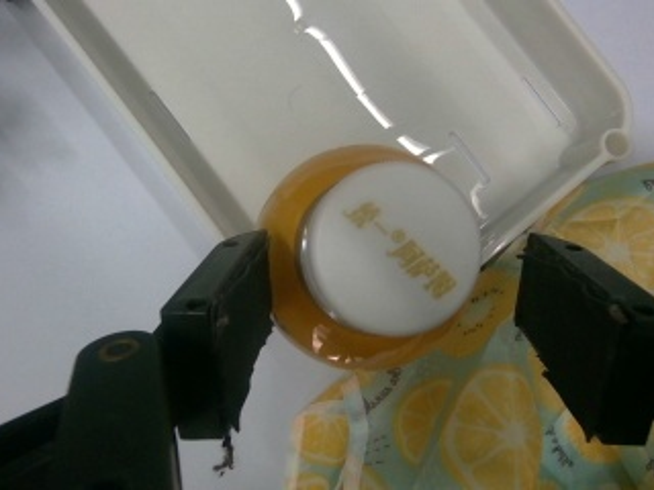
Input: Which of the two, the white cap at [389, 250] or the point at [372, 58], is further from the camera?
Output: The point at [372, 58] is deeper.
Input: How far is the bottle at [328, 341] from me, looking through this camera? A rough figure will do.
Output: That's 0.11 meters.
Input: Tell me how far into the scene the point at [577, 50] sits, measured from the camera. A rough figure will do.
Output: 0.22 meters.
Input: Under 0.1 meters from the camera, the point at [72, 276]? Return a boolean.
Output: False
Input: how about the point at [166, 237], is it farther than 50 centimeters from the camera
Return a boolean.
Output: False
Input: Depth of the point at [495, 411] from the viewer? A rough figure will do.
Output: Close to 0.15 meters.
